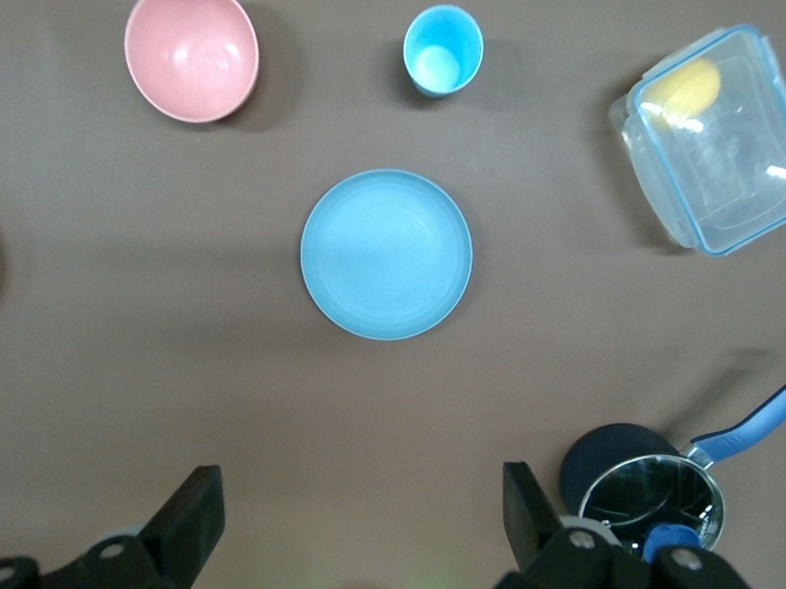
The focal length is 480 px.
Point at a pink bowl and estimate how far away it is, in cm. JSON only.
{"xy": [192, 49], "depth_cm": 52.1}
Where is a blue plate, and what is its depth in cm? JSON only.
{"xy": [386, 246], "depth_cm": 57.0}
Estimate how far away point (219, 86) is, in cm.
53.0
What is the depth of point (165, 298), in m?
0.588
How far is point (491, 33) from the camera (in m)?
0.524
